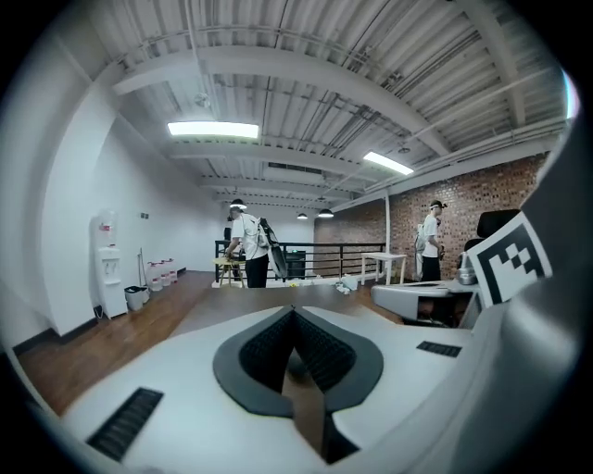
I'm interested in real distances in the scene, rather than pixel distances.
Q: Straight-line distance, point (391,130) to point (366,131)?
A: 0.47 m.
Q: Checking: how far is point (365,280) from point (289,110)?
A: 4.01 m.
Q: Estimate how far from the lens point (289,110) is.
A: 1.76 m.
